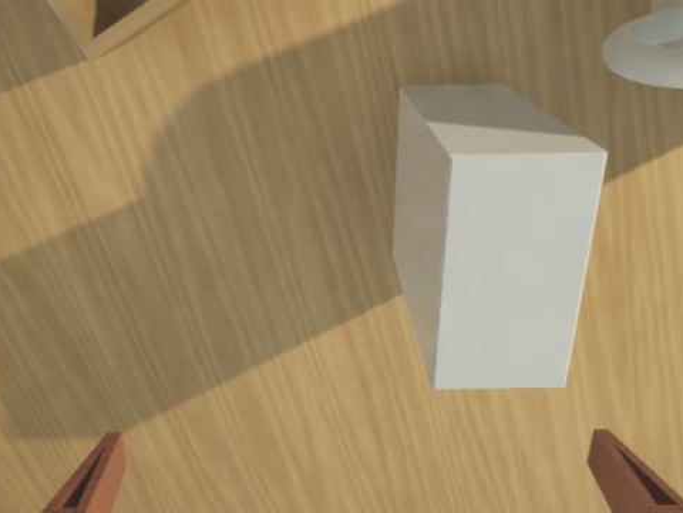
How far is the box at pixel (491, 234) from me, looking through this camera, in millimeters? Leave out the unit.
169
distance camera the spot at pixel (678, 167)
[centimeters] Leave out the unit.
26.4
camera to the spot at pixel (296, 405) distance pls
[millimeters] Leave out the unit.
304
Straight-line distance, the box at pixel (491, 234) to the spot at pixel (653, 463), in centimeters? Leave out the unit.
22.5
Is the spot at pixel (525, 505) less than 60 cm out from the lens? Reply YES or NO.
YES
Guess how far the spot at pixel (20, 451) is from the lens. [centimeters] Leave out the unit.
30.9
